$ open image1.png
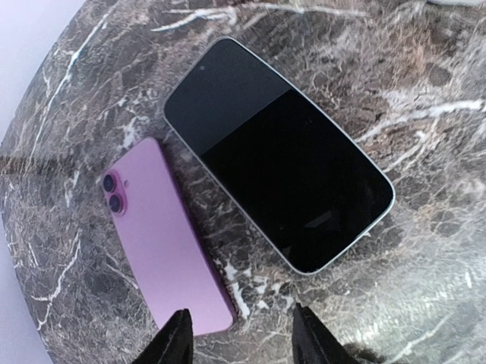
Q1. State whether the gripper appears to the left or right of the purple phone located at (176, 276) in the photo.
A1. Right.

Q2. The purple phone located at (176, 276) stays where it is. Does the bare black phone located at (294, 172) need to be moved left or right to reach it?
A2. Left.

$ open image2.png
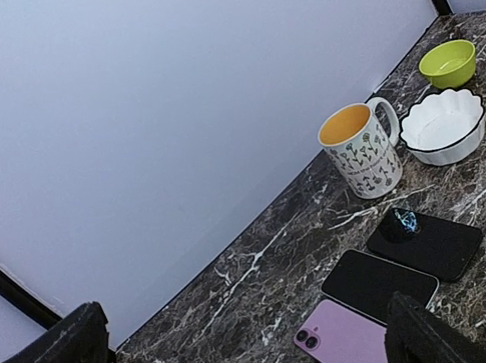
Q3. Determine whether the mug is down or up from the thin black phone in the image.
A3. Up.

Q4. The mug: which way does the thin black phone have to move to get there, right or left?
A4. Left.

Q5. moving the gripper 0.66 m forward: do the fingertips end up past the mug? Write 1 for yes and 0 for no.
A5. 1

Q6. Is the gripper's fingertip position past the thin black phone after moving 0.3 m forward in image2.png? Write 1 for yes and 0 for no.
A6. 1

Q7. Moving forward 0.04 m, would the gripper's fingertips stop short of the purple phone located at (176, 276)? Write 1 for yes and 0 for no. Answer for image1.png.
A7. 1

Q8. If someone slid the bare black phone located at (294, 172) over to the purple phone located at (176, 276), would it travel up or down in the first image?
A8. Down.

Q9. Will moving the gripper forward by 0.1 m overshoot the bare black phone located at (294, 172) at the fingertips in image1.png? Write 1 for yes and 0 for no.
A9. 1

